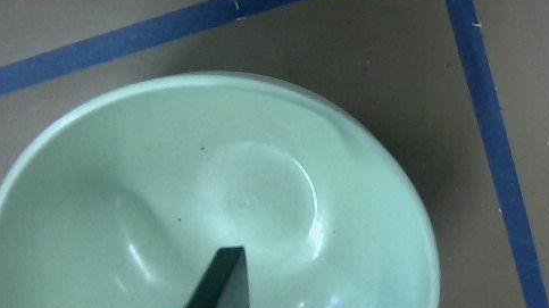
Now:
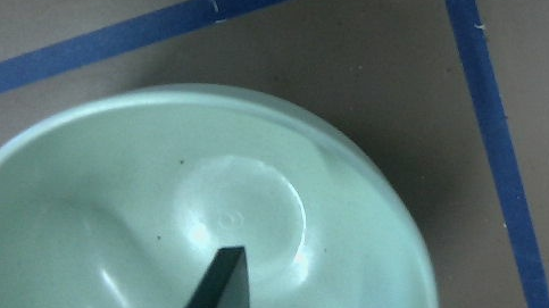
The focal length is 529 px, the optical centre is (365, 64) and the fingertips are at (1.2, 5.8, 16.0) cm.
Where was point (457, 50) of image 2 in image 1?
[456, 47]
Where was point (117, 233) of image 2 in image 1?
[142, 214]
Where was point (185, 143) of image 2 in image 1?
[206, 130]
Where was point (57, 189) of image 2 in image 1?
[86, 174]
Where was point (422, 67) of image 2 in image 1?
[424, 62]
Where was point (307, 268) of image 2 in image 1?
[317, 249]
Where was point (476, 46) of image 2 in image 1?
[474, 43]
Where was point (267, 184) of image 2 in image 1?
[281, 170]
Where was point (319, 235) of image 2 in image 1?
[329, 218]
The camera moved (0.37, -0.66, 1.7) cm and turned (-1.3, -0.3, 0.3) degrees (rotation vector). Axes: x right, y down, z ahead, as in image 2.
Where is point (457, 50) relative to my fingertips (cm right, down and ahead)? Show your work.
In image 1: (456, 47)
Lens distortion: small
Corrected for the turn = (456, 47) rotated by (1.3, 0.3, -0.3) degrees = (459, 34)
Parallax in y = 34 - 50 = -16 px
Pixels from centre = 34 - 64 = -30 px
Depth = (focal length * move down - pixels from centre * move ahead) / parallax = (529 * (-0.66) - (-30) * 1.7) / (-16) = (-349.14 - (-51)) / (-16) = -298.14 / (-16) = 18.6 cm
Right of the camera = (x - centre x) * depth / focal length = (457 - 365) * 18.6 / 529 = 3.2 cm
Down from the camera = (y - centre y) * depth / focal length = (50 - 64) * 18.6 / 529 = -0.5 cm
From the fingertips = (right, down, depth) - fingertips = (3.2, -0.5, 18.6) - (1.2, 5.8, 16.0) = (2.0, -6.3, 2.6) cm
If I closed now, would that point be between the fingertips? no
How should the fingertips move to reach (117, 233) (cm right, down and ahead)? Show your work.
In image 1: (142, 214)
Lens distortion: small
Corrected for the turn = (142, 214) rotated by (1.3, 0.3, -0.3) degrees = (147, 202)
Parallax in y = 202 - 233 = -31 px
Pixels from centre = 202 - 64 = 138 px
Depth = (focal length * move down - pixels from centre * move ahead) / parallax = (529 * (-0.66) - 138 * 1.7) / (-31) = (-349.14 - 234.6) / (-31) = -583.74 / (-31) = 18.8 cm
Right of the camera = (x - centre x) * depth / focal length = (117 - 365) * 18.8 / 529 = -8.8 cm
Down from the camera = (y - centre y) * depth / focal length = (233 - 64) * 18.8 / 529 = 6.0 cm
From the fingertips = (right, down, depth) - fingertips = (-8.8, 6.0, 18.8) - (1.2, 5.8, 16.0) = (-10.0, 0.2, 2.8) cm
If I closed now, would that point be between the fingertips? no
